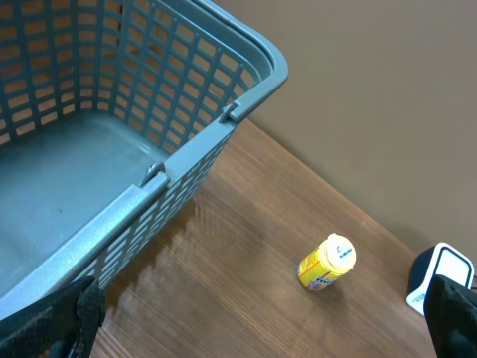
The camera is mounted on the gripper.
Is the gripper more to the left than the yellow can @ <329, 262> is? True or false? True.
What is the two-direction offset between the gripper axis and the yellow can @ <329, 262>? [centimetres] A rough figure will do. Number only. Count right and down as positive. (9, 24)
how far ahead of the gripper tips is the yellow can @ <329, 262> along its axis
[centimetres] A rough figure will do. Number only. 30
